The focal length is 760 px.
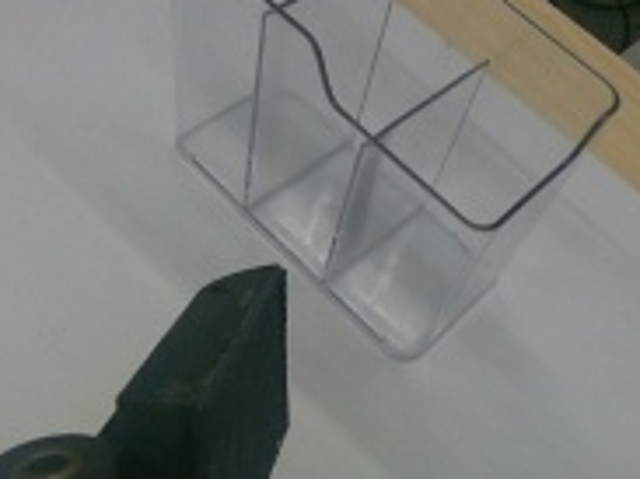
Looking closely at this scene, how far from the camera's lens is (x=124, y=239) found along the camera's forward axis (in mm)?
278

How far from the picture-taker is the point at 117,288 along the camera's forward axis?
26.7cm

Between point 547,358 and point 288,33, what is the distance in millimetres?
148

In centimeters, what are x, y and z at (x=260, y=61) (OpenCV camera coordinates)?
(-1.7, -5.3, 23.3)

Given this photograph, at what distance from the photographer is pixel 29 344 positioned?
252mm

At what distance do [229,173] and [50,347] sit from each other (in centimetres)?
8.5

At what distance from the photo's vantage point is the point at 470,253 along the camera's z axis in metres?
0.21

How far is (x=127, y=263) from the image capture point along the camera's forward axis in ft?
0.89

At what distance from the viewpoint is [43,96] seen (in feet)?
1.01

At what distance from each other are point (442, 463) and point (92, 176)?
0.16m

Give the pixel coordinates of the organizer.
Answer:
(375,120)

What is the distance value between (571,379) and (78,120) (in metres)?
0.21

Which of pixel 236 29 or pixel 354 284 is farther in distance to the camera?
pixel 354 284

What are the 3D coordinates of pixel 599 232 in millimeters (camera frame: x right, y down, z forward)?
(118, -3, 309)

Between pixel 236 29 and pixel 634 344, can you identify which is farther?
pixel 634 344

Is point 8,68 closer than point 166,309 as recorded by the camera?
No

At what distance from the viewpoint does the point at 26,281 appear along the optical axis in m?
0.26

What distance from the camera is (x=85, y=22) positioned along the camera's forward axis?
33.1 centimetres
